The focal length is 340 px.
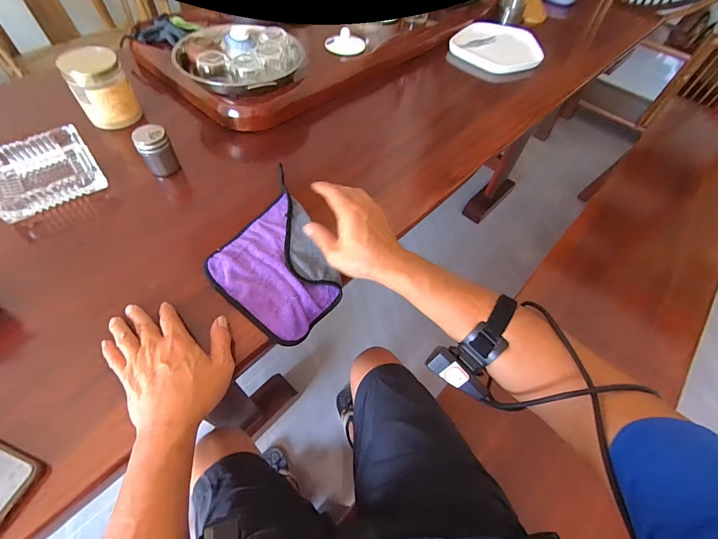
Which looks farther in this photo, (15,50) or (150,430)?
(15,50)

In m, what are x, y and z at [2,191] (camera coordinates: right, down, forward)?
(-0.574, -0.126, 0.548)

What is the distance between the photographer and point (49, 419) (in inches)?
14.99

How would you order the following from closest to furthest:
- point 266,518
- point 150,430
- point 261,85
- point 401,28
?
1. point 150,430
2. point 266,518
3. point 261,85
4. point 401,28

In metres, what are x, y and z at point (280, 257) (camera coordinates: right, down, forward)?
(-0.115, -0.017, 0.498)

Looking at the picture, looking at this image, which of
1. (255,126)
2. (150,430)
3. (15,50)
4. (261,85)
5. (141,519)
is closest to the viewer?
(141,519)

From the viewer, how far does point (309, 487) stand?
38.29 inches

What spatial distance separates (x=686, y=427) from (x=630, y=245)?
90.0cm

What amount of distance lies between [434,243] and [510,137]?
0.71 meters

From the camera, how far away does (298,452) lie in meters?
1.00

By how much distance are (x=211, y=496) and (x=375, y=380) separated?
30.9 cm

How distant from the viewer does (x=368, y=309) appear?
1.25 m

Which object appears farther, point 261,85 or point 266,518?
point 261,85

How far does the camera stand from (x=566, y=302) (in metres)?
0.90

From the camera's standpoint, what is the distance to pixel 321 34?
2.980ft

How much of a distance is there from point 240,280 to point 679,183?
1.43 m

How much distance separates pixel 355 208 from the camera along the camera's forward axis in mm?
397

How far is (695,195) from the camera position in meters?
1.09

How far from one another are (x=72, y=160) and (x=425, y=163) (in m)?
0.63

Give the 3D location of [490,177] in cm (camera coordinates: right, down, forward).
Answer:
(57.5, -40.4, 149.4)

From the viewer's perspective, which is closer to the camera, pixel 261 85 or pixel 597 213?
pixel 261 85

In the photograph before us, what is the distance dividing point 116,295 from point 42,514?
0.24m

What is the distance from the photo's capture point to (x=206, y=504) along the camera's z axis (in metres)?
0.51
